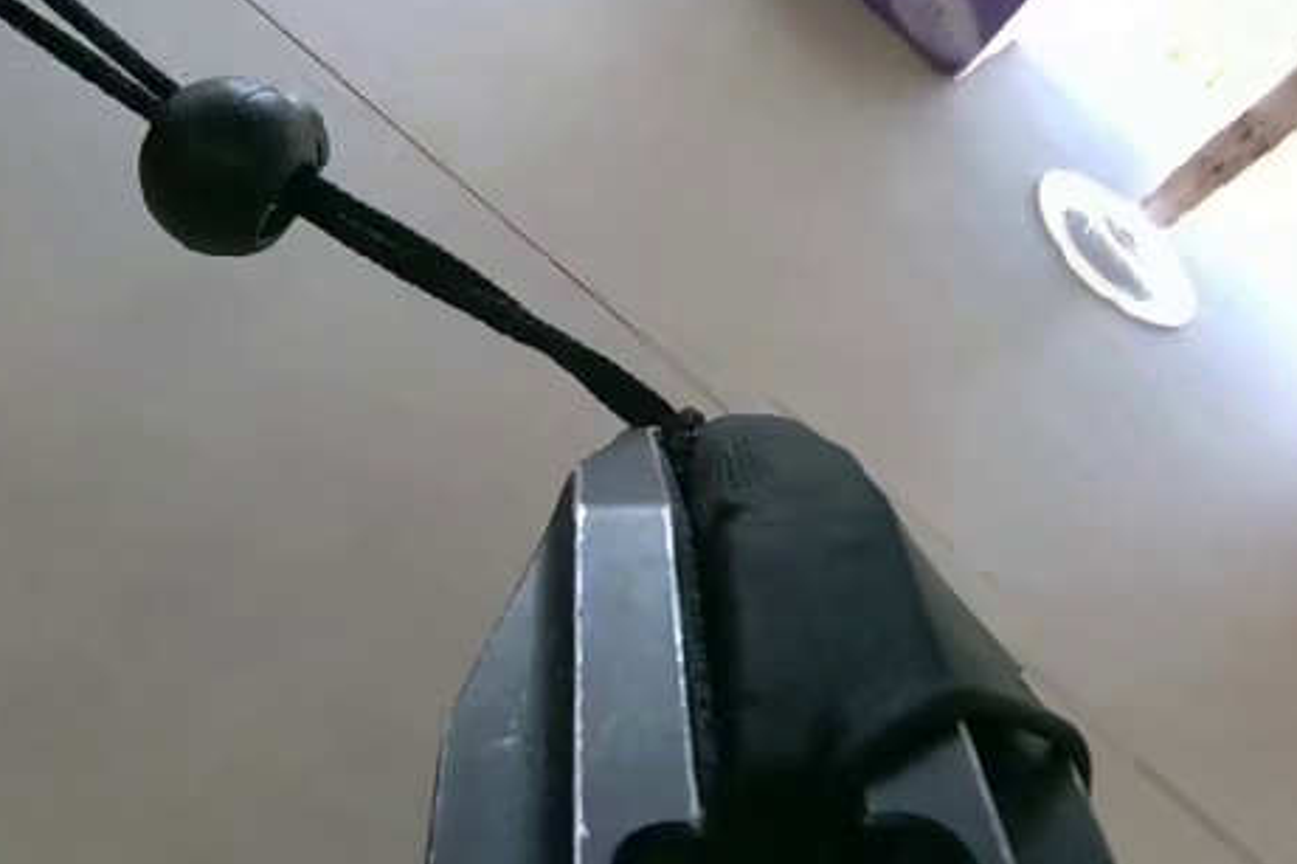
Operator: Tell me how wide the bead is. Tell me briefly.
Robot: Looks like 0.014 m.
